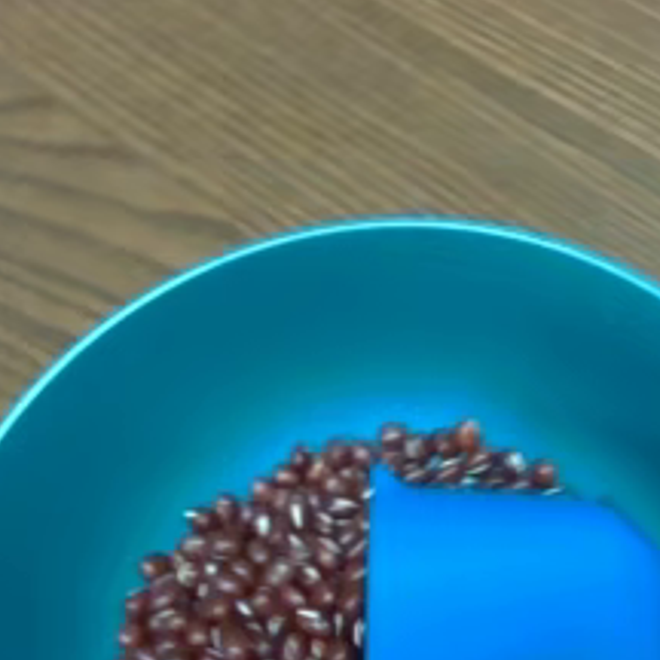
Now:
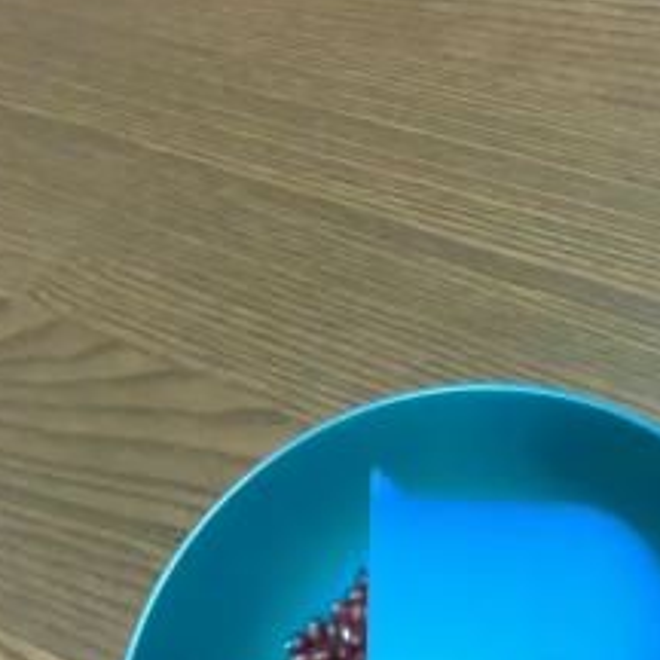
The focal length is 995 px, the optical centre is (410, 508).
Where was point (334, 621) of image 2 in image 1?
[251, 504]
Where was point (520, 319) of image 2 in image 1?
[547, 177]
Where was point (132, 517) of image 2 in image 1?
[31, 318]
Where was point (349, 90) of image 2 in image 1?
out of view
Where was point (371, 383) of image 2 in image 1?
[352, 216]
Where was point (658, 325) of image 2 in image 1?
out of view
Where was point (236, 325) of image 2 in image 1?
[203, 110]
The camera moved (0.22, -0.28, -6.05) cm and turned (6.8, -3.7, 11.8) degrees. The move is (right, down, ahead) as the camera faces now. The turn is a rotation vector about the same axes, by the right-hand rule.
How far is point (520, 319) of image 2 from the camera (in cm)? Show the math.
In image 1: (547, 177)
Lens distortion: small
With the camera's turn undone = (547, 177) rotated by (-6.8, 3.7, -11.8) degrees = (550, 274)
Shift in y = 274 - 319 = -45 px
Pixels from centre = 274 - 508 = -234 px
Depth = (focal length * move down - pixels from centre * move ahead) / shift = (995 * (-0.28) - (-234) * (-6.05)) / (-45) = (-278.6 - 1415.7) / (-45) = -1694.3 / (-45) = 37.7 cm
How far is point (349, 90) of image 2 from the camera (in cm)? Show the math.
In image 1: out of view, so can't triangulate
Depth: about 42.7 cm
